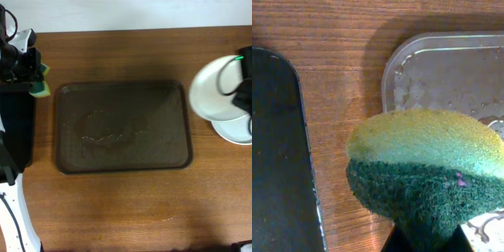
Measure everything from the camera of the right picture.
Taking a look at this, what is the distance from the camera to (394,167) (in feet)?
0.252

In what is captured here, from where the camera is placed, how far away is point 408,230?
0.071 metres

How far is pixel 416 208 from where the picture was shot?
0.073 m

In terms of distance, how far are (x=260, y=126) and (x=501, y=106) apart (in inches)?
9.12

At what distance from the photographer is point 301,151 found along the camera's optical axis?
25.3 cm

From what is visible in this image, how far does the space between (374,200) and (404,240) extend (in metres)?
0.016

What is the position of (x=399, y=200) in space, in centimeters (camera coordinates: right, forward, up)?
(0.6, 7.6, -2.1)

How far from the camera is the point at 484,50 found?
0.816 feet

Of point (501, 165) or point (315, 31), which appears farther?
point (315, 31)

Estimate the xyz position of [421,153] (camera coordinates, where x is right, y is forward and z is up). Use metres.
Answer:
(0.013, 0.076, -0.008)

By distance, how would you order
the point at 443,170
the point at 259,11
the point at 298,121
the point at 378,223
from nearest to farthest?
the point at 443,170 < the point at 259,11 < the point at 298,121 < the point at 378,223

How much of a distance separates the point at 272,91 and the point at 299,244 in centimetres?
15.0

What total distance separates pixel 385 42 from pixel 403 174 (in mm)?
184

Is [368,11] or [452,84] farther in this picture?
[452,84]

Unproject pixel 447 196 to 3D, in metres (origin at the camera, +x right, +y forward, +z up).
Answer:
(0.020, 0.073, -0.020)

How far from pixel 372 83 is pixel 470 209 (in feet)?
0.612

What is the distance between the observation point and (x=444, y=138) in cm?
7.6

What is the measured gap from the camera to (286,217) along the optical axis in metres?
0.268

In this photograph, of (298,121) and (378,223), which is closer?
(298,121)

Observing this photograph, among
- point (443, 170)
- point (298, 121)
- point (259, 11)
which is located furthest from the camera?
point (298, 121)

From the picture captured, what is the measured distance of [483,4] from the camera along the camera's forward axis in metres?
0.238

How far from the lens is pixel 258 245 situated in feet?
0.893

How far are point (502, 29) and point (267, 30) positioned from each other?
0.212 metres
